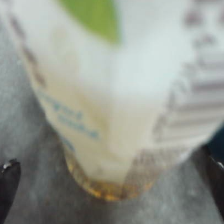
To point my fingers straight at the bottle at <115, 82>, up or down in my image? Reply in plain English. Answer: Up.
